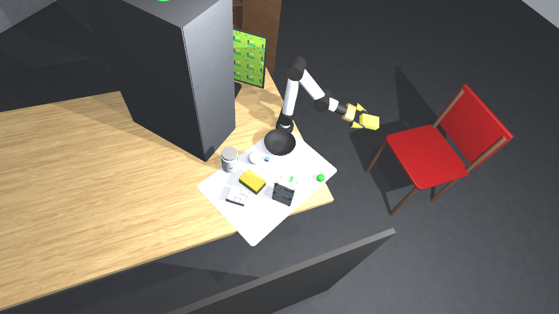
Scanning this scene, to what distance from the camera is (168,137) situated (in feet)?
5.176

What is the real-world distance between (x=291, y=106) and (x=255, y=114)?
0.947 ft

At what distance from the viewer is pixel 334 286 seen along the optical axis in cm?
201.7

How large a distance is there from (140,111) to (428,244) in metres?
2.061

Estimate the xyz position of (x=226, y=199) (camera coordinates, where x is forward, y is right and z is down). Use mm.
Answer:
(1445, -245, 197)

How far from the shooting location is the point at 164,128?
1.523 m

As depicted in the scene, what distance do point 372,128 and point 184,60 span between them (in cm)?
92.8

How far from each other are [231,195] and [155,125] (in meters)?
0.527

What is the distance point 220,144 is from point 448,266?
5.794 feet

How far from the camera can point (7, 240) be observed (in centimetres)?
127.1

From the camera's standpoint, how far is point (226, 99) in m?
1.433

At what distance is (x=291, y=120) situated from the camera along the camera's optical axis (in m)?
1.608

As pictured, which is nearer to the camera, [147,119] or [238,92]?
[147,119]

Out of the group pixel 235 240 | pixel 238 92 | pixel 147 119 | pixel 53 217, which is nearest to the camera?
pixel 53 217

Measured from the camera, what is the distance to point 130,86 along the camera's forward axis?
1386 mm

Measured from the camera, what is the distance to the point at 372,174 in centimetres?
251.7

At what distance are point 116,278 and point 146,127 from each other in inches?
38.90

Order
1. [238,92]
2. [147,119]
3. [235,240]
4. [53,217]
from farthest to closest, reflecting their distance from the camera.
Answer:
[235,240] → [238,92] → [147,119] → [53,217]

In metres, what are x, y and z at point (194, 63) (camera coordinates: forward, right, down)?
(1.080, -0.291, -0.323)

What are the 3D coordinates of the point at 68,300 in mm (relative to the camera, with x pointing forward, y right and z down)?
(1824, -1223, 836)

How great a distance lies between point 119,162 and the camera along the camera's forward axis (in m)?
1.516

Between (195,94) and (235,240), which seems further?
(235,240)
